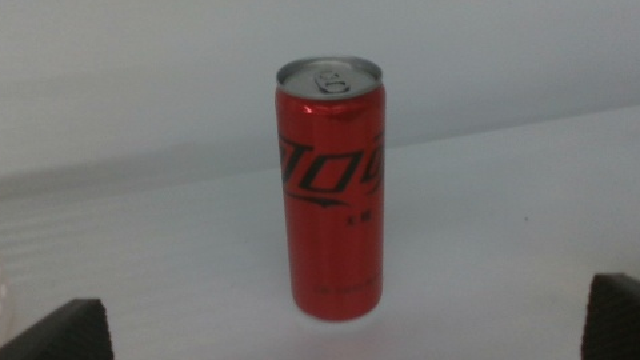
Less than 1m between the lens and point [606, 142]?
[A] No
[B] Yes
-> [B] Yes
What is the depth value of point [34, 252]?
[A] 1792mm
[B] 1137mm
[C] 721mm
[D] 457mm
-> [D] 457mm
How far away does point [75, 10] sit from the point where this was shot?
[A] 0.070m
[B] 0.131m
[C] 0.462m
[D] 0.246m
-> [C] 0.462m
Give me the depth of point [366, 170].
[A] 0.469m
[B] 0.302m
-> [B] 0.302m
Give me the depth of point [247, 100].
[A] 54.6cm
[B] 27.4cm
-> [A] 54.6cm
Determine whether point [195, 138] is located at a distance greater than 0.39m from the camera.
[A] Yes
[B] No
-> [A] Yes
